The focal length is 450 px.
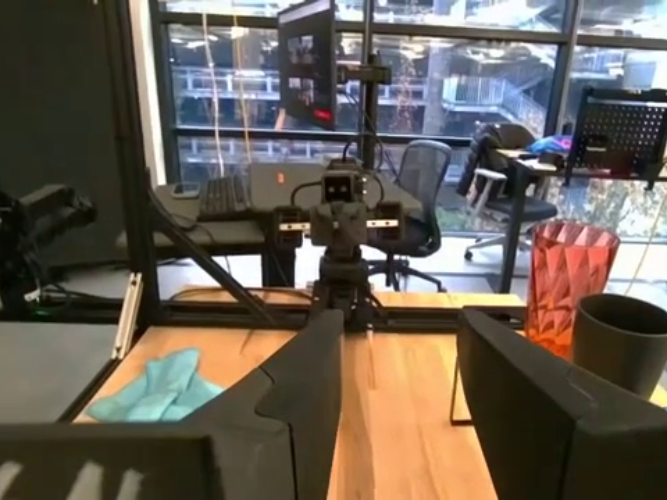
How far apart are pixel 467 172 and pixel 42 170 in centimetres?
293.8

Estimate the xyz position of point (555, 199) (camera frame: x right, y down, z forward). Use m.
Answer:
(1.819, -0.416, 3.593)

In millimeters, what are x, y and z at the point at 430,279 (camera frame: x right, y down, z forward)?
(669, 206, 3085)

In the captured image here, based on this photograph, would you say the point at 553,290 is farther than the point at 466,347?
Yes

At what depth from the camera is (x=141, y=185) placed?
2.591 ft

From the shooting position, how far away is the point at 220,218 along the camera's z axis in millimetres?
1303

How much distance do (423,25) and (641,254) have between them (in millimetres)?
2545

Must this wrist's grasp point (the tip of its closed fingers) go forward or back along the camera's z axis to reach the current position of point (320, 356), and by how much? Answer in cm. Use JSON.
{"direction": "back", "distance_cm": 2.9}

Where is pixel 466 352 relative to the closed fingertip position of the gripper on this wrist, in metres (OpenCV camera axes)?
(0.011, 0.003, -0.012)

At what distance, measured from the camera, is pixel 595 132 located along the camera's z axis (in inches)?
85.30

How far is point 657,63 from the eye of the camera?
3318 millimetres

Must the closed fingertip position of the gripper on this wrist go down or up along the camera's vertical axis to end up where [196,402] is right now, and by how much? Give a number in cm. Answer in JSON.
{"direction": "down", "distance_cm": 18.6}

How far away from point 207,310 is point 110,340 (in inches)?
6.91

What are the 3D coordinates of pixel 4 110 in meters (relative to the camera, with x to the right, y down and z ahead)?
(-1.939, -0.826, 2.798)

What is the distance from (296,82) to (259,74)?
2437mm

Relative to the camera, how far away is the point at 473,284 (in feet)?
10.274

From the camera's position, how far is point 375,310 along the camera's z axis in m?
0.907

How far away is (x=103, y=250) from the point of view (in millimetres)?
3124

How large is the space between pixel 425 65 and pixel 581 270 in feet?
11.339

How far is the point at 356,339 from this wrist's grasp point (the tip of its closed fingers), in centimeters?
75.5

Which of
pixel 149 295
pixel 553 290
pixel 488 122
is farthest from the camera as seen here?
pixel 488 122

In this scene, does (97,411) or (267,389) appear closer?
(267,389)

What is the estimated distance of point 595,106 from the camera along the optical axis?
2.112 m

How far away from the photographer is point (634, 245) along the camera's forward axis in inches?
144.63

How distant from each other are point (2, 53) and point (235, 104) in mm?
1508

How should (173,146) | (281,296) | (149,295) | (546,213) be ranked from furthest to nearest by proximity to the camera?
(173,146), (546,213), (281,296), (149,295)
